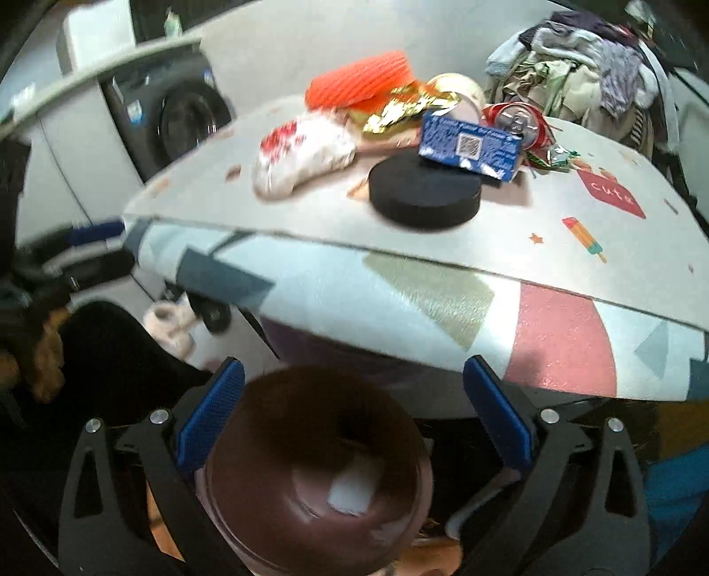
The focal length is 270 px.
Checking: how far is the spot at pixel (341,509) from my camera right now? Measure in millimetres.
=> 338
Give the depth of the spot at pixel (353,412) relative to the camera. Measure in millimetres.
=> 350
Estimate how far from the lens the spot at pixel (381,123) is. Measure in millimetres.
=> 236
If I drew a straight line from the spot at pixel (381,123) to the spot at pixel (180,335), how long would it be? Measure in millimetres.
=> 847
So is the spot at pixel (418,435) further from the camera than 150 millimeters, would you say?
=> yes
